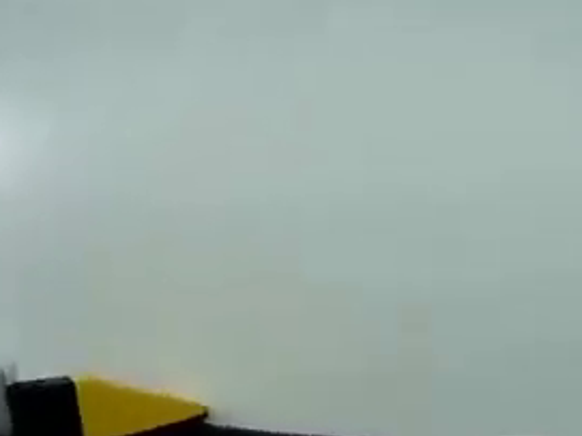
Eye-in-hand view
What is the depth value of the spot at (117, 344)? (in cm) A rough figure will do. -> 18 cm
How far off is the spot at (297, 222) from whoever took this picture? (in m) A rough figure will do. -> 0.16 m
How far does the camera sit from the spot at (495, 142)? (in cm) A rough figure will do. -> 13 cm
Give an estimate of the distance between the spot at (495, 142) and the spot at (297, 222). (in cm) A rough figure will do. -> 7 cm
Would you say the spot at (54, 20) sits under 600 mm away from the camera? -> Yep
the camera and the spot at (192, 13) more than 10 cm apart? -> Yep
